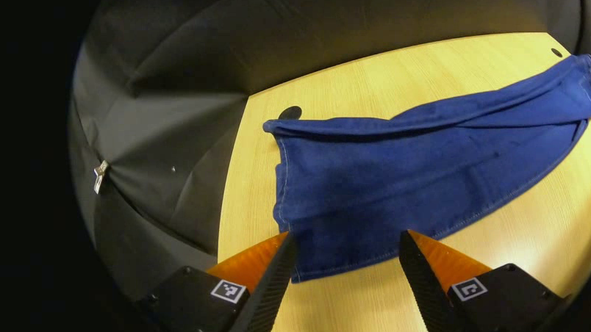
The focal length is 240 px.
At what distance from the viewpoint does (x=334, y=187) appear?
313 millimetres

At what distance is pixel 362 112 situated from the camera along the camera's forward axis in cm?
38.6

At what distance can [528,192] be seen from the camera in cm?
18.9

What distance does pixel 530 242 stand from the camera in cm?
15.8

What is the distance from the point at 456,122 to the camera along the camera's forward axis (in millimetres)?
288

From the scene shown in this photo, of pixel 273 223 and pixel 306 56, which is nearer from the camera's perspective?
pixel 273 223

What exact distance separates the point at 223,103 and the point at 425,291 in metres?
0.59

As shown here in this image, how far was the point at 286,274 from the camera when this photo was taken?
0.407ft

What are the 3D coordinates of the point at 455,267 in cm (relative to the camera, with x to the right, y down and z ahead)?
(7.2, 6.1, 8.6)

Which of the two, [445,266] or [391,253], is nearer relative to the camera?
[445,266]

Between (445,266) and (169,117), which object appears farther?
(169,117)

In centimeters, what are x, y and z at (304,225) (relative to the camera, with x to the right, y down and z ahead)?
(0.9, 8.8, 29.8)

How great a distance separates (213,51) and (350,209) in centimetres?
41.3

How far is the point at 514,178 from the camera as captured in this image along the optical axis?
20.9 centimetres

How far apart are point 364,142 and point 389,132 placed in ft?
0.14

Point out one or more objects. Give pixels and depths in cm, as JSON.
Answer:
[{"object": "table", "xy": [392, 86], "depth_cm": 39.5}, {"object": "jeans", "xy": [414, 174], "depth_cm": 27.8}]

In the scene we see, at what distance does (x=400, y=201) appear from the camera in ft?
0.87

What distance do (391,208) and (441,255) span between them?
0.555 feet
